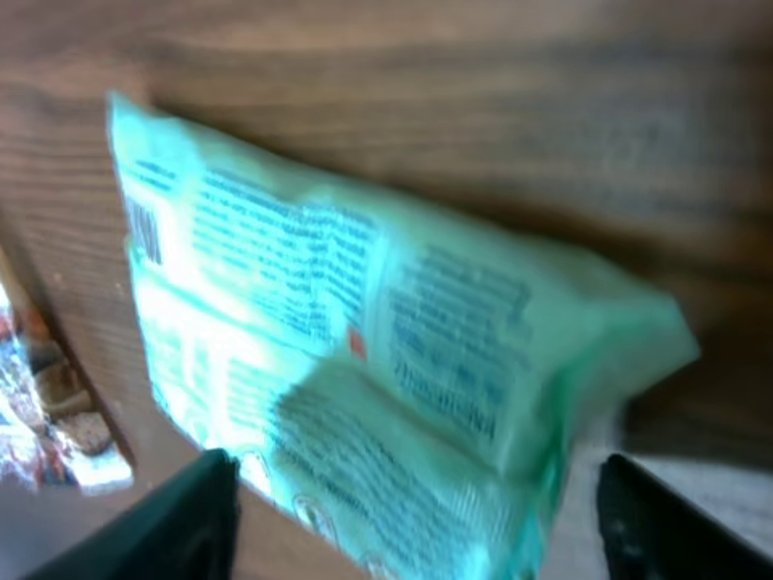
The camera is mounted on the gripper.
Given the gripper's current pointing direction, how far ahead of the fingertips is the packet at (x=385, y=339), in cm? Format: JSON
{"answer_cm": 0.7}
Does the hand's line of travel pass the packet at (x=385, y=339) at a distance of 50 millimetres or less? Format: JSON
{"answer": true}
